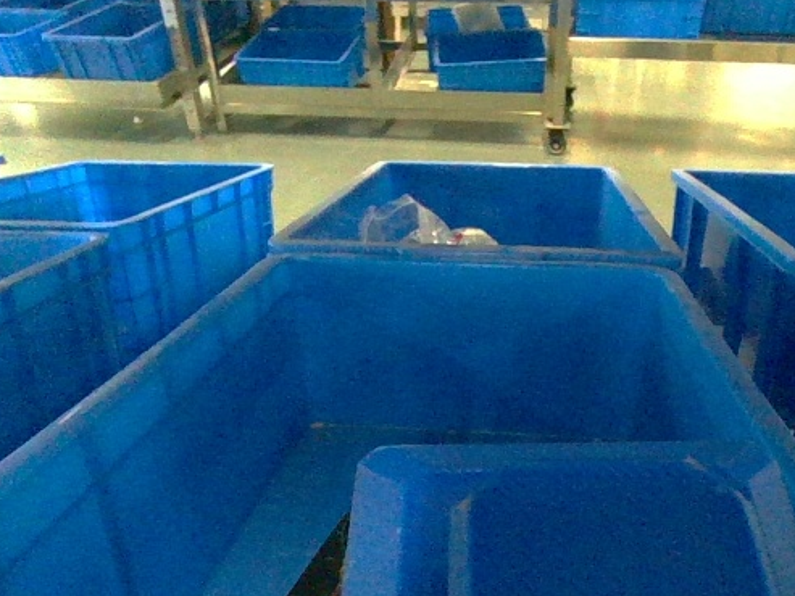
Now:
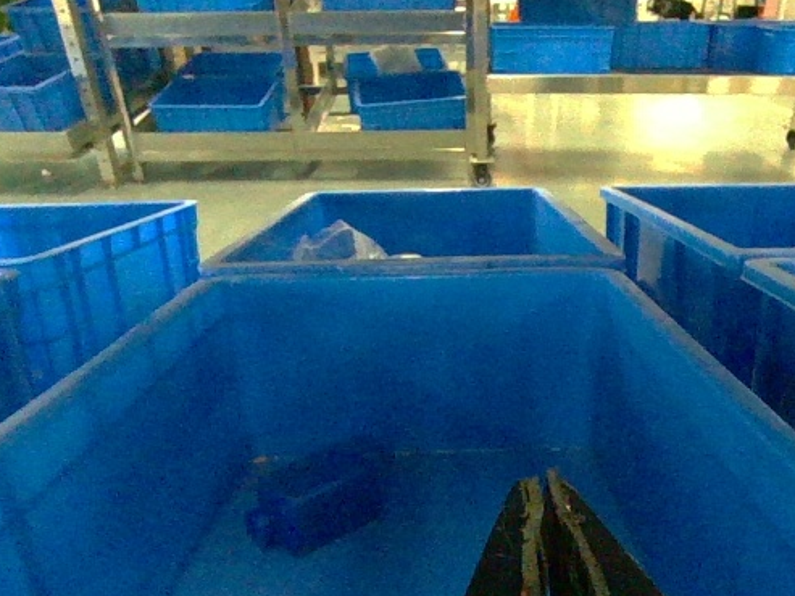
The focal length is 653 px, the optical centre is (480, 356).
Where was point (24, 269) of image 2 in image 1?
[114, 233]
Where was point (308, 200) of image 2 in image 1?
[378, 170]
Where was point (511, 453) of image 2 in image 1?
[554, 440]
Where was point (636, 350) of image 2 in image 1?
[680, 357]
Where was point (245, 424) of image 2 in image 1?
[305, 393]
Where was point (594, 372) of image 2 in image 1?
[640, 370]
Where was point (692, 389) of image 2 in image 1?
[726, 408]
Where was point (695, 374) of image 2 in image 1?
[730, 395]
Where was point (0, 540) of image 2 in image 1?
[87, 499]
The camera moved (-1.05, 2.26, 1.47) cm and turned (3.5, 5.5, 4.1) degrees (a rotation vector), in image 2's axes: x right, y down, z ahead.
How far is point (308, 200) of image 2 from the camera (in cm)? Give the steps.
Same point in image 1: (378, 170)
Lens distortion: small
With the camera's turn undone = (378, 170) rotated by (-3.5, -5.5, -4.1) degrees = (303, 219)
Parallax in y = 219 - 200 = 19 px
Pixels from centre = 219 - 356 = -137 px
Depth = (focal length · move down - pixels from centre · move ahead) / parallax = (653 · 2.26 - (-137) · 1.47) / 19 = (1475.78 - (-201.39)) / 19 = 1677.17 / 19 = 88.3 cm
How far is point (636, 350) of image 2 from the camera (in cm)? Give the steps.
Same point in image 1: (680, 357)
Lens distortion: small
With the camera's turn undone = (680, 357) rotated by (-3.5, -5.5, -4.1) degrees = (614, 385)
Parallax in y = 385 - 350 = 35 px
Pixels from centre = 385 - 356 = 29 px
Depth = (focal length · move down - pixels from centre · move ahead) / parallax = (653 · 2.26 - 29 · 1.47) / 35 = (1475.78 - 42.63) / 35 = 1433.15 / 35 = 40.9 cm
